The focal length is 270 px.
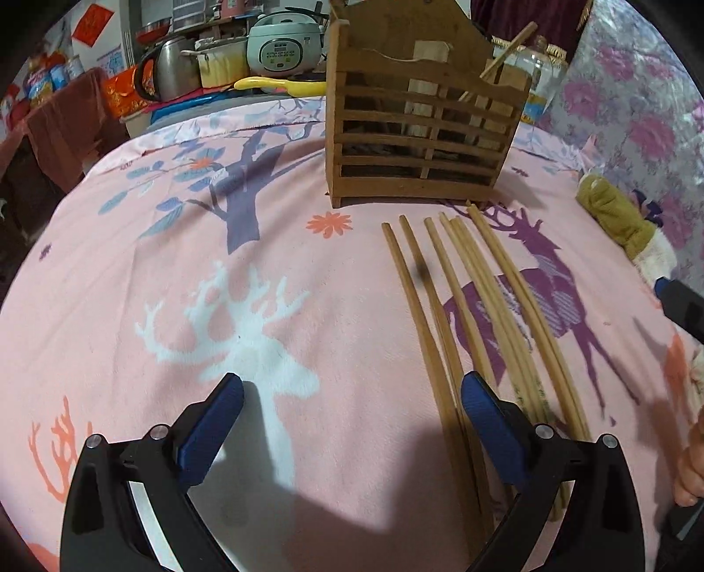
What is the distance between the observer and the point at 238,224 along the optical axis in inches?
6.66

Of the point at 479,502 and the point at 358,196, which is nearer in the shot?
the point at 479,502

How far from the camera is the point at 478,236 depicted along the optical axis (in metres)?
0.188

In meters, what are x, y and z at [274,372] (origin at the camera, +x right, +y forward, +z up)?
(-0.035, 0.116, -0.033)

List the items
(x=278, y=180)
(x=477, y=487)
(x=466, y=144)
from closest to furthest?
(x=477, y=487) < (x=466, y=144) < (x=278, y=180)

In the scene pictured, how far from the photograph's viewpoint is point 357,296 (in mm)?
144

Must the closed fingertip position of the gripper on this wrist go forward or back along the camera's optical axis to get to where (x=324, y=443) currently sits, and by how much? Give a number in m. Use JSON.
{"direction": "back", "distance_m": 0.030}

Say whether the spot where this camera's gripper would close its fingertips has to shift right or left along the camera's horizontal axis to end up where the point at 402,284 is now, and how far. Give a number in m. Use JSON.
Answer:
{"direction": "right", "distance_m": 0.028}

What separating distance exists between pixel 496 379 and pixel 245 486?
128mm

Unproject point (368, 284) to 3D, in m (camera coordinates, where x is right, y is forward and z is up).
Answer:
(0.009, 0.150, 0.009)

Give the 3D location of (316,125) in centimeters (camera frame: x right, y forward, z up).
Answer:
(-4.6, 28.6, 21.7)

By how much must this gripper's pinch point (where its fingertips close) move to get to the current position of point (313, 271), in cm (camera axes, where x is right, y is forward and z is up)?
(-2.2, 2.1, 5.1)

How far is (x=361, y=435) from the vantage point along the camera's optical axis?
0.339ft

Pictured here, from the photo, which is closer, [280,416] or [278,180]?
[280,416]

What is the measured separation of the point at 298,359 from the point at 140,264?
0.132m

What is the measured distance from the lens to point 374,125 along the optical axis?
0.152 meters

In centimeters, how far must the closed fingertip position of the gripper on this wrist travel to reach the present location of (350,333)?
1.8

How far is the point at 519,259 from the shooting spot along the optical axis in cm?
17.7

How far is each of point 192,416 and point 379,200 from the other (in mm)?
186

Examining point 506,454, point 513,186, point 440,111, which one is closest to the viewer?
point 506,454

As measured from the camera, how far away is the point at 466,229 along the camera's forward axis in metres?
0.182

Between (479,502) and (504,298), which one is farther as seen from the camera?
(504,298)

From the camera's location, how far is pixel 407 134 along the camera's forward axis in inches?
6.25

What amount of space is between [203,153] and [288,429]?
0.296 metres

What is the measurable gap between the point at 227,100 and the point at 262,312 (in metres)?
0.630

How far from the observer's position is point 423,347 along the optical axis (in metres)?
0.129

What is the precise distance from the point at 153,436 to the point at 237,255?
0.116 meters
